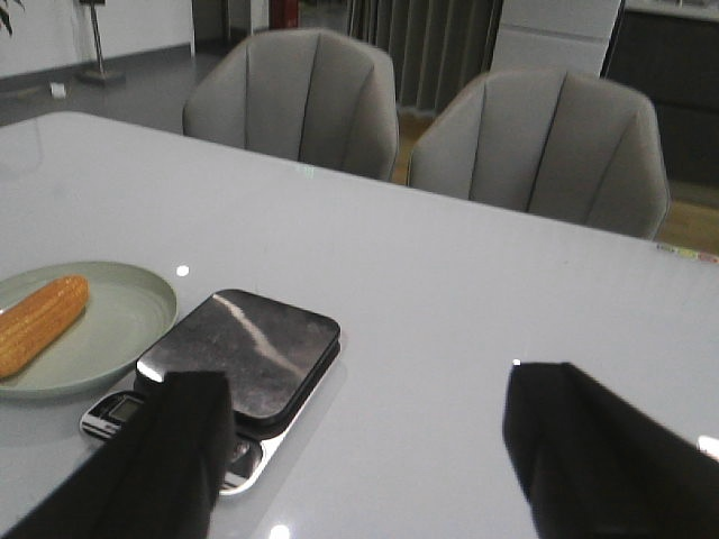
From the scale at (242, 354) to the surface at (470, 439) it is 20.5 centimetres.
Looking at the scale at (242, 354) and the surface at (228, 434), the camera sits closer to the surface at (228, 434).
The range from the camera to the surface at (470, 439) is 46.5 centimetres.
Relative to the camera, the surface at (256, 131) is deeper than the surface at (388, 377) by 75.1 centimetres.
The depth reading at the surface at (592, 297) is 68.4 centimetres.
